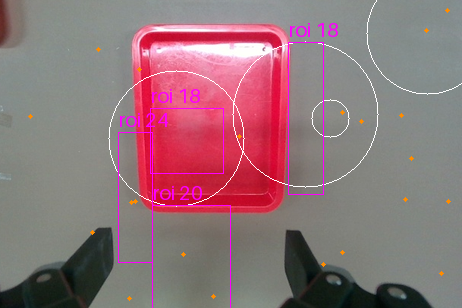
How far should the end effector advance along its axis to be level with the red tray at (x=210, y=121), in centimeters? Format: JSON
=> {"answer_cm": 38.3}
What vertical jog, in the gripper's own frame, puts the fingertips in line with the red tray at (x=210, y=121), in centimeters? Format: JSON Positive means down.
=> {"down_cm": -3.1}
